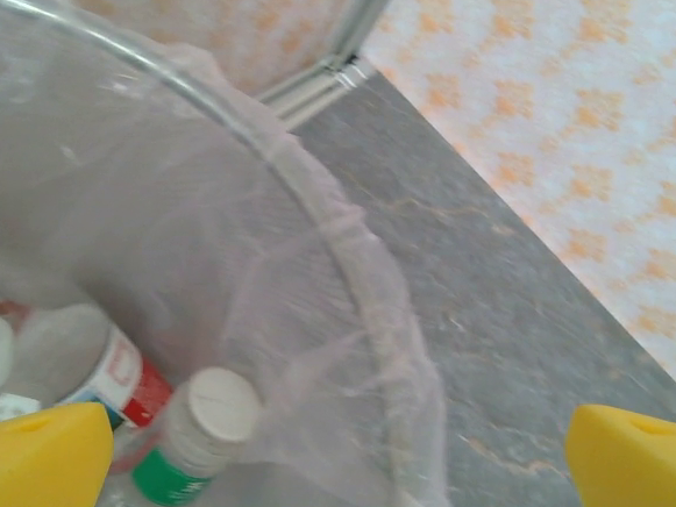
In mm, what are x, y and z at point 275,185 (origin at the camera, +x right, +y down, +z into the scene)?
(-21, -22, 151)

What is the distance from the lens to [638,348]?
2.117 ft

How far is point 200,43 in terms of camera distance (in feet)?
1.323

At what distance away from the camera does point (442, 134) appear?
25.27 inches

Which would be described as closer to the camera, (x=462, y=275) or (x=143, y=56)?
(x=143, y=56)

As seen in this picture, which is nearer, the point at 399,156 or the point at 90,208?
the point at 90,208

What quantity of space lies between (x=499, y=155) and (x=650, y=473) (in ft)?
1.967

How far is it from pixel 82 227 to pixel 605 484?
237mm

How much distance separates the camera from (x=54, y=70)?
15.1 cm

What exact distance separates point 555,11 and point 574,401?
0.446 metres

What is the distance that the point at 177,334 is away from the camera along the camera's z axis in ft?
0.860

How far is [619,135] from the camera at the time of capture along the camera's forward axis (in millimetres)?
520

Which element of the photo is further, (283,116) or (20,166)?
(283,116)

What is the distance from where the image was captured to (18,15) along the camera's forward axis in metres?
0.138

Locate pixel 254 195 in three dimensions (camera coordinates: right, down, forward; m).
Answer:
(-0.029, -0.020, 0.158)

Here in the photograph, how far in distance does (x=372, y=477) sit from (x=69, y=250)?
20.5cm

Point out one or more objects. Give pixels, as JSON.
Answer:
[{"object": "round see-through bin", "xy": [198, 80]}]

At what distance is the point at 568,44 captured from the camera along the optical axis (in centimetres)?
49.9
